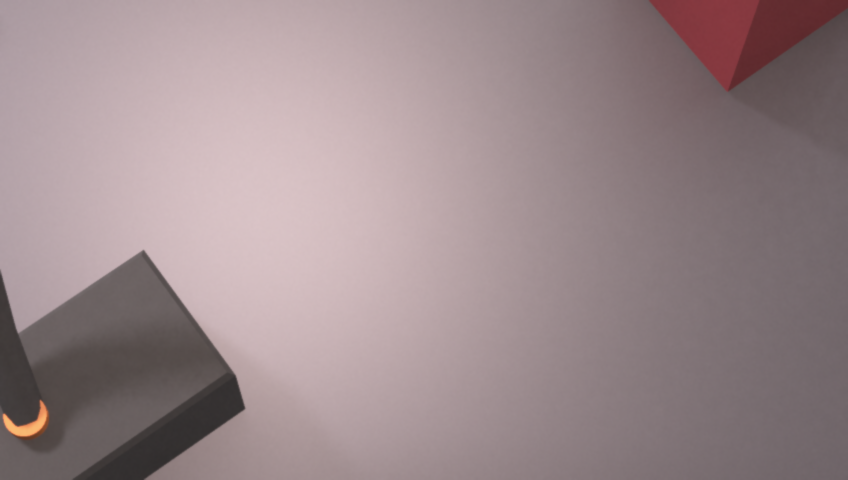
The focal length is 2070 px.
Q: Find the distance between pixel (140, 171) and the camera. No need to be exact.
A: Roughly 0.76 meters
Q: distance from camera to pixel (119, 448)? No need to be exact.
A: Roughly 0.68 meters
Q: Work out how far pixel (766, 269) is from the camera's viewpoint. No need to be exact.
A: Roughly 0.75 meters
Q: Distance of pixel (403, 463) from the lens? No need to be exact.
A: Roughly 0.73 meters
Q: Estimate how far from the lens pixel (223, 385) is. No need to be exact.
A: Roughly 0.69 meters
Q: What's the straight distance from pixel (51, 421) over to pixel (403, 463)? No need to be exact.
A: Roughly 0.13 meters
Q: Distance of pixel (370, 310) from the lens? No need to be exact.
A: Roughly 0.75 meters
